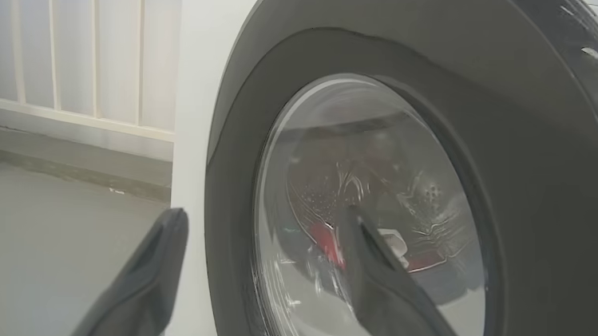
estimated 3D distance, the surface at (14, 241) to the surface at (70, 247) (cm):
16.7
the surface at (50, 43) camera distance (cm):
142.4
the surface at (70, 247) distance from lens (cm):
109.0
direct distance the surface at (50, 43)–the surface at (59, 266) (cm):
92.1
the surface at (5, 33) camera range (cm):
143.9
